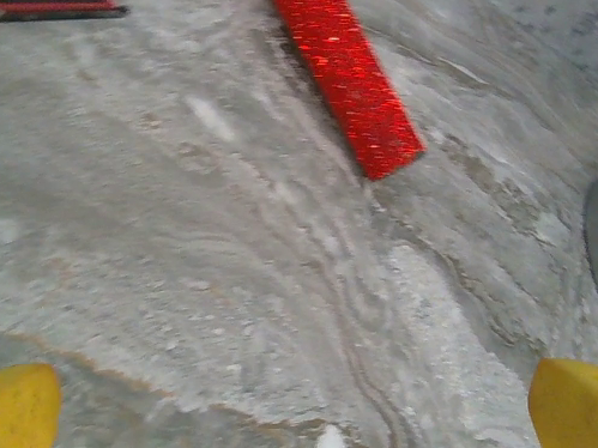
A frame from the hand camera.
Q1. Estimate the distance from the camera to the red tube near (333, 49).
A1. roughly 27.6 cm

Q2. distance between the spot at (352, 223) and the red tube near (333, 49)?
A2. roughly 10.4 cm

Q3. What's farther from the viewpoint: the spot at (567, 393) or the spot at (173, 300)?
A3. the spot at (173, 300)

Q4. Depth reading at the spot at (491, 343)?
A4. roughly 32.5 cm

